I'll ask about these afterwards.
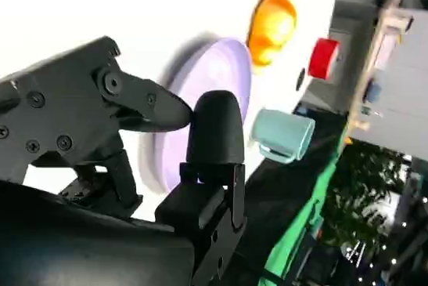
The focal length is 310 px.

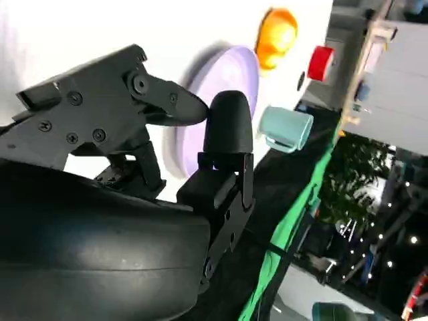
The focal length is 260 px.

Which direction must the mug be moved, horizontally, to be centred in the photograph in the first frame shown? Left
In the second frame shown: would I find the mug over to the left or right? Right
